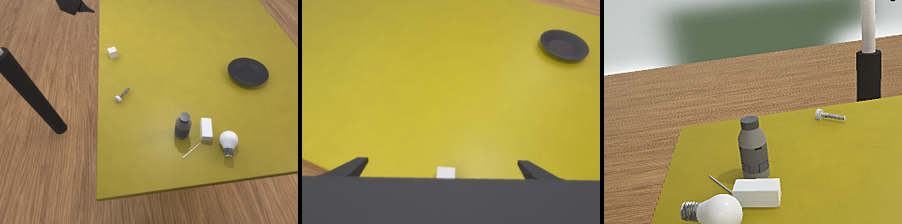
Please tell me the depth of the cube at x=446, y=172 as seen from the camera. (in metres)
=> Approx. 0.331m
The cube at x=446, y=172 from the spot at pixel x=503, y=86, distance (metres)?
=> Approx. 0.284m
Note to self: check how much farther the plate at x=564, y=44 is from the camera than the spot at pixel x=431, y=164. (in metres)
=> Approx. 0.228m
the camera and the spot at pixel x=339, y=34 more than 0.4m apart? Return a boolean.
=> True
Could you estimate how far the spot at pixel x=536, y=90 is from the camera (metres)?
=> Approx. 0.491m
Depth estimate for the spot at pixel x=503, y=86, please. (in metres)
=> Approx. 0.494m
